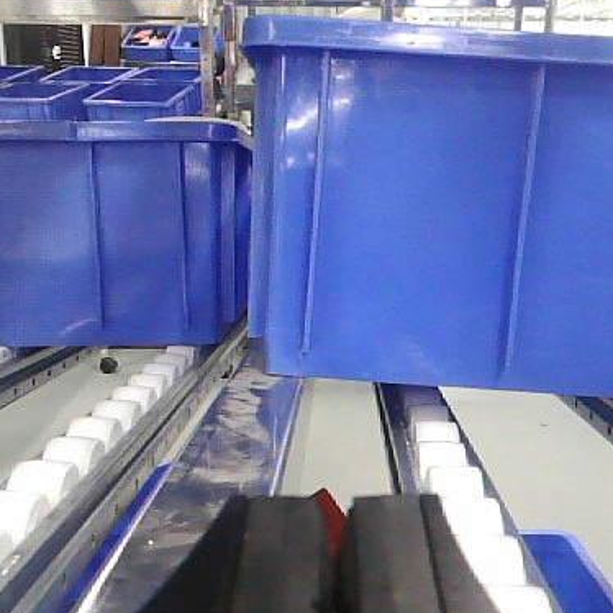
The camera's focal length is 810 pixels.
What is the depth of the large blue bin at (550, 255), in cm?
39.1
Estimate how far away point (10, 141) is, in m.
0.596
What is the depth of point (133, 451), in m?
0.451
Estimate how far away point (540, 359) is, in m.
0.415
